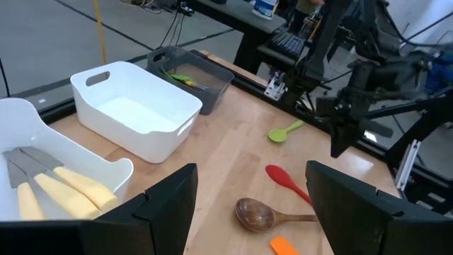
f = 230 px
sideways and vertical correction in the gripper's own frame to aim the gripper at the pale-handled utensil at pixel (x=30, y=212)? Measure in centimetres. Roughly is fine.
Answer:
To center the pale-handled utensil at pixel (x=30, y=212) on the tool axis, the gripper moves 20 cm to the left and 9 cm down.
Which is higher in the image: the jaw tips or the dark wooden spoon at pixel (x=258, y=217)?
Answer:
In the image, the jaw tips appear higher than the dark wooden spoon at pixel (x=258, y=217).
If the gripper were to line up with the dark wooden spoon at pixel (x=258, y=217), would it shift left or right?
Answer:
Going by the photo, right.
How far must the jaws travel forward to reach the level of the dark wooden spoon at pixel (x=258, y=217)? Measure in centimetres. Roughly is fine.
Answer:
19 cm ahead.
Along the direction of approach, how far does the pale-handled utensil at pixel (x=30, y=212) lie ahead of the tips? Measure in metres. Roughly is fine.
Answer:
Estimated 0.08 m.
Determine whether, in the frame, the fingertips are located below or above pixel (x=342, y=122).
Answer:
The fingertips appear below pixel (x=342, y=122) in the frame.
